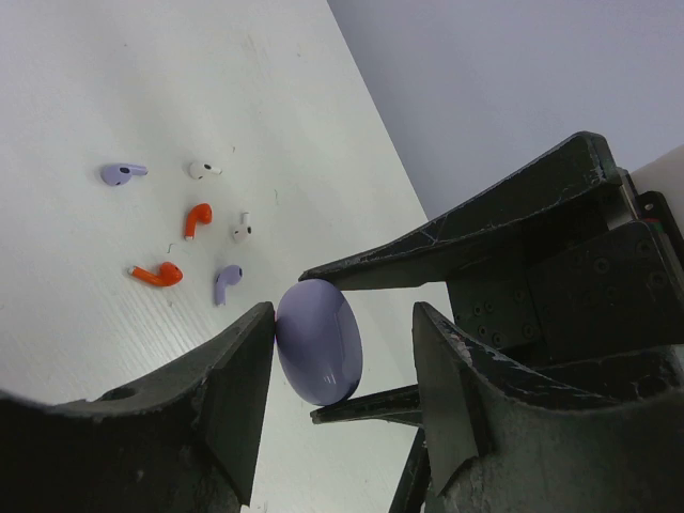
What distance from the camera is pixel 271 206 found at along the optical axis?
38.6 cm

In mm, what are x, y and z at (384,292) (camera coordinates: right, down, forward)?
(44, 45, 517)

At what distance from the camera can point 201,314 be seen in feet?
0.936

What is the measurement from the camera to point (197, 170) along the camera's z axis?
312 millimetres

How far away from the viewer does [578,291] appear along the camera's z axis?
14.7 centimetres

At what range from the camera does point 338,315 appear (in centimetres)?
15.4

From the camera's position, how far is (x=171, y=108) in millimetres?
320

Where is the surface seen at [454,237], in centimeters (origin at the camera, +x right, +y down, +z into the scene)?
(4.0, -0.7, 15.8)

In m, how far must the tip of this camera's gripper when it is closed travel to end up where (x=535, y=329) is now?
0.078

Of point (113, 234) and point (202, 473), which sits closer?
point (202, 473)

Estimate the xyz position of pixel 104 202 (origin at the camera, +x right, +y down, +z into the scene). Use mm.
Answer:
(-149, -32, 252)

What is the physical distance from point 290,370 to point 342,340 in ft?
0.070

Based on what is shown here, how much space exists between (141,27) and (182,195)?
0.139 m

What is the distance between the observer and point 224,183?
34.4 cm

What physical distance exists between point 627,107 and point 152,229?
669 millimetres

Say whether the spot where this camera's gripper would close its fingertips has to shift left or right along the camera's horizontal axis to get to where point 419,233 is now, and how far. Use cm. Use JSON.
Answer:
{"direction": "right", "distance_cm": 3.0}

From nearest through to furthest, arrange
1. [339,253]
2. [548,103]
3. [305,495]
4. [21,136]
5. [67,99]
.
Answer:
[21,136]
[67,99]
[305,495]
[339,253]
[548,103]

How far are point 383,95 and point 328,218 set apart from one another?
1.249 ft

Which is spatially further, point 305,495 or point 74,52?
point 305,495

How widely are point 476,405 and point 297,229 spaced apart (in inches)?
13.44

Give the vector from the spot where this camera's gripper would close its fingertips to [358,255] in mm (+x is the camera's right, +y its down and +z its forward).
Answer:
(6, -19, 22)

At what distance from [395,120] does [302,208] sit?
0.402m

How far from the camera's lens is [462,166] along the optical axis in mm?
735

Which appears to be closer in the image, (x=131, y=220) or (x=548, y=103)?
(x=131, y=220)

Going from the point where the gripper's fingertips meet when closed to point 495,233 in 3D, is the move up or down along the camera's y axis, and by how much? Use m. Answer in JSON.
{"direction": "up", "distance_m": 0.027}

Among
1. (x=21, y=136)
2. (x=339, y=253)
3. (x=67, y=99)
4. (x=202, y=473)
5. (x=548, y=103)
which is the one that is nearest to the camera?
(x=202, y=473)

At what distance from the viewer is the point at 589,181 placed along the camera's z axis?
0.432ft
